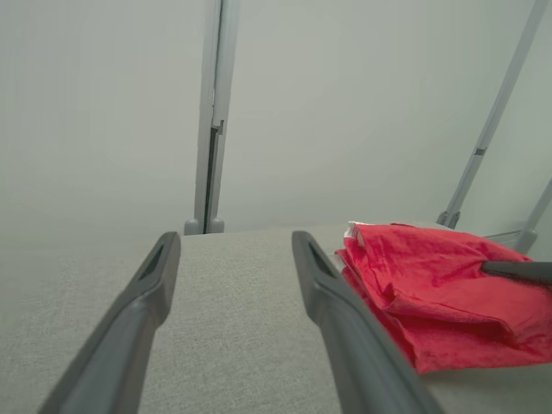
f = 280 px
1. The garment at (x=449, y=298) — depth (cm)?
About 26 cm
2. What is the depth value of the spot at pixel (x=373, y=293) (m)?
About 0.27 m
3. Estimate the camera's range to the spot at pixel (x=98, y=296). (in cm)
About 27 cm
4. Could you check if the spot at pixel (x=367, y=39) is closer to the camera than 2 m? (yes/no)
Yes
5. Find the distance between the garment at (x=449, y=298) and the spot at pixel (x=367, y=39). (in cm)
About 73 cm
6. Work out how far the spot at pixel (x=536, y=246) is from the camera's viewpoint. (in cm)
About 112 cm
